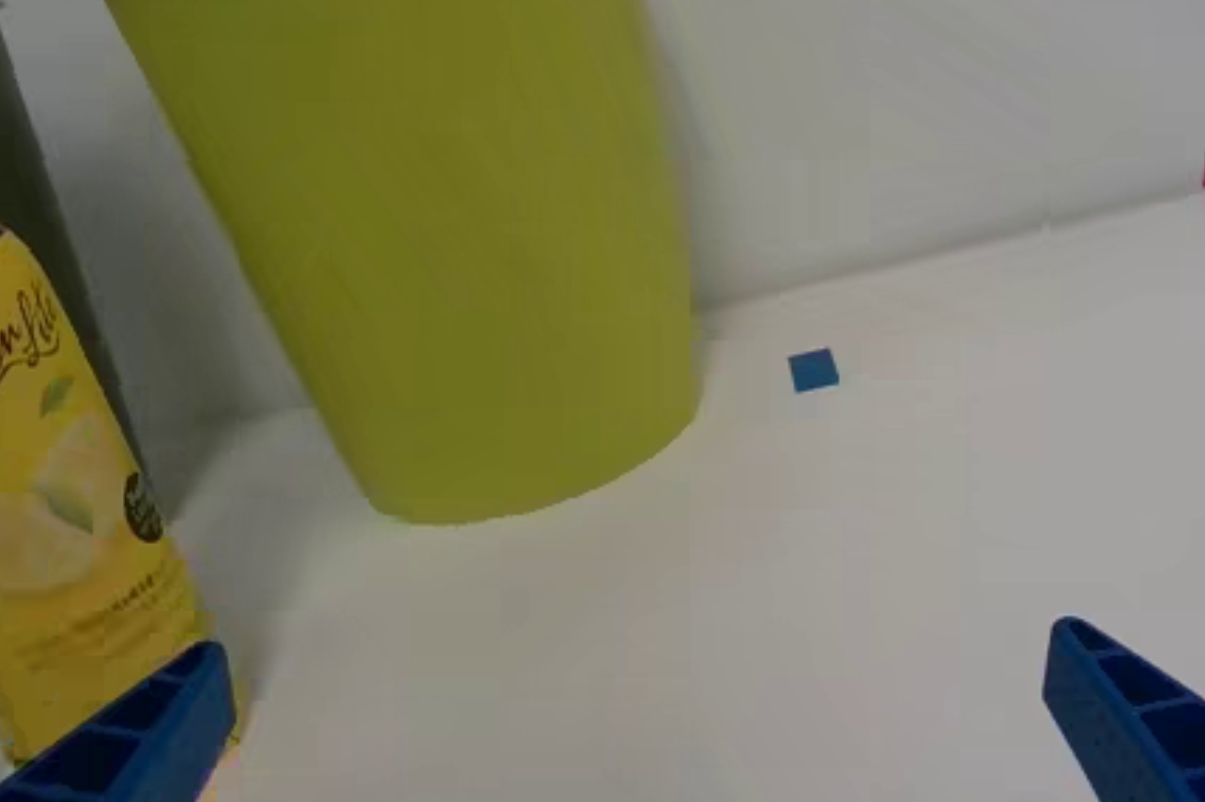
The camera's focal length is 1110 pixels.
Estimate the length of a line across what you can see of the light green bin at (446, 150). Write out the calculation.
Actual span ≈ 16.3 cm
Opposite edges: (236, 243), (662, 137)
Span in pixels = √((662 − 236)² + (243 − 137)²) = 439 px
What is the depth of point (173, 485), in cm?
53.6
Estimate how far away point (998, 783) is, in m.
0.248
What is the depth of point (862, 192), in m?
0.560
